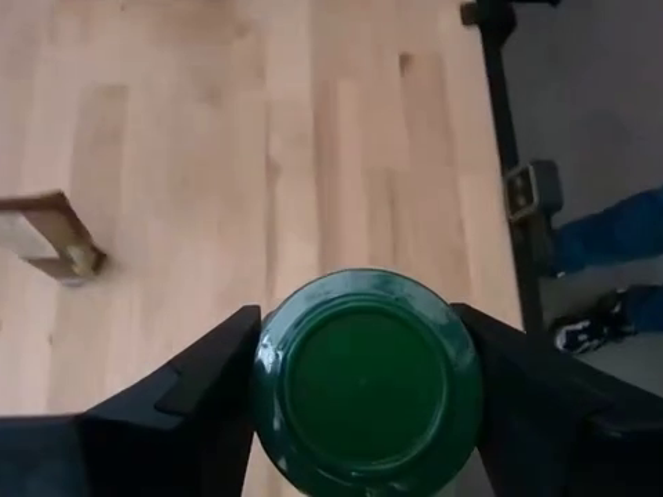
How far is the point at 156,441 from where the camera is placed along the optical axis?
0.049 m

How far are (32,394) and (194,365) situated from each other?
38.3cm

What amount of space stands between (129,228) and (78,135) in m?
0.112

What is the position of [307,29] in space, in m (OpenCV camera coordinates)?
(-0.026, -0.235, 0.479)

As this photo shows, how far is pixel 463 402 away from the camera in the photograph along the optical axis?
3.23 inches

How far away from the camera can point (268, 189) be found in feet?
1.403

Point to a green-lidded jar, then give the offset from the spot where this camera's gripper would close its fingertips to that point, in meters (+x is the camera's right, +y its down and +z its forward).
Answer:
(368, 380), offset (0.002, 0.004, -0.029)

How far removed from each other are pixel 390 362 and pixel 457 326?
0.050 feet

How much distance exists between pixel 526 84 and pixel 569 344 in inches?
31.97

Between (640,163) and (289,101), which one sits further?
(640,163)

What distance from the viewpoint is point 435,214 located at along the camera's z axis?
17.20 inches

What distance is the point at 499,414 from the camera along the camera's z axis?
0.260 feet

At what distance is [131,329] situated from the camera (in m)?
0.382

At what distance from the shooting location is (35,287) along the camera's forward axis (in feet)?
1.256

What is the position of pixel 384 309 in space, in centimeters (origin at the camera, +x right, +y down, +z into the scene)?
(1.0, 1.1, 8.3)

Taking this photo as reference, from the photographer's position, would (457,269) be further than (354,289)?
Yes

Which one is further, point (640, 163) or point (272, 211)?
point (640, 163)

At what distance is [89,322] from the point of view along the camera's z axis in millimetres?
380
